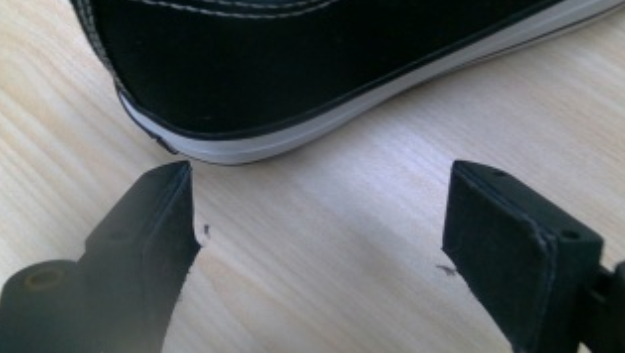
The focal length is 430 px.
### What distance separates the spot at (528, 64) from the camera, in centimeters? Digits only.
15.7

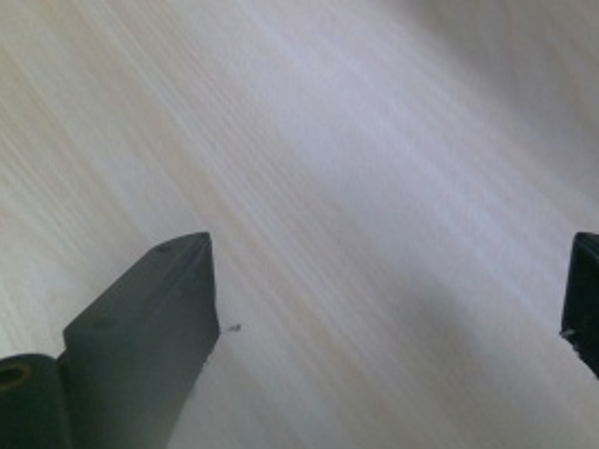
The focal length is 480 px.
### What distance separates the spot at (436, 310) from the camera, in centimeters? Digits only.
15.1

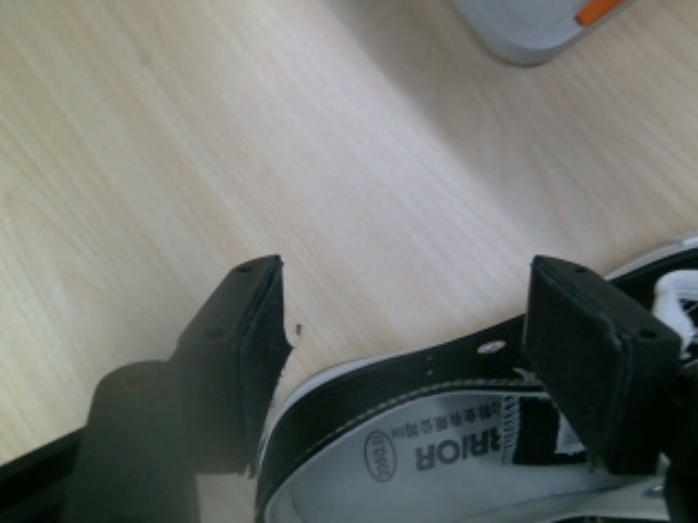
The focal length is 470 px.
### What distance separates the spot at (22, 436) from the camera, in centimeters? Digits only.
19.1

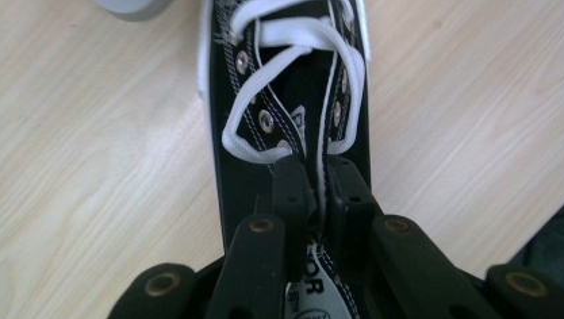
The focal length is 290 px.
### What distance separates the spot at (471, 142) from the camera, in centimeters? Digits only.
19.2

